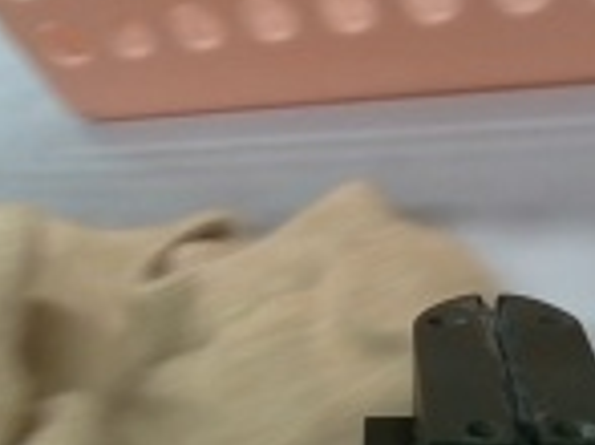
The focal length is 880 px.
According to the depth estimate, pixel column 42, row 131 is 20.9 centimeters from the camera.
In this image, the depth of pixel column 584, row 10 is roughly 14.0 centimeters.
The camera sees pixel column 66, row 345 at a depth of 12.0 centimeters.
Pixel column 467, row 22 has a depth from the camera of 14.9 centimeters.
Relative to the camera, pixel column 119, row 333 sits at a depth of 12.3 centimeters.
